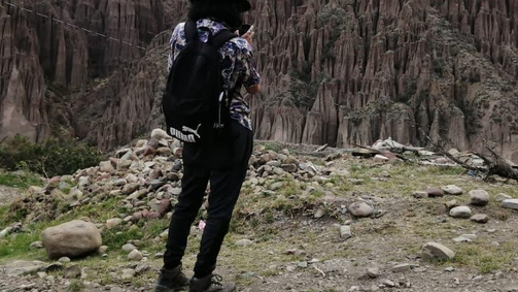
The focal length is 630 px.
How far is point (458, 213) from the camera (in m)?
6.598
